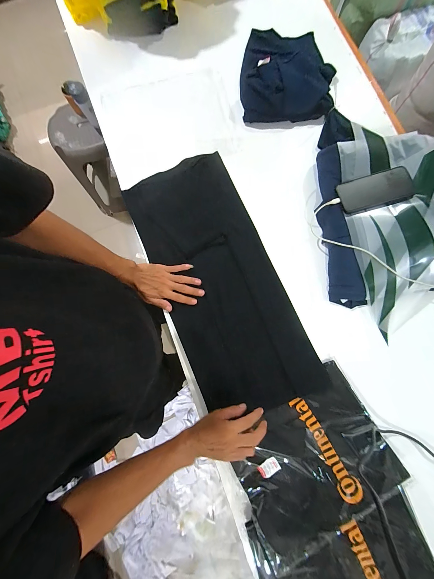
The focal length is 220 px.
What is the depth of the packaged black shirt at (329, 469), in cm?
48.6
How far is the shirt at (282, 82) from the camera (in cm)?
64.1
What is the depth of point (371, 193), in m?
0.524
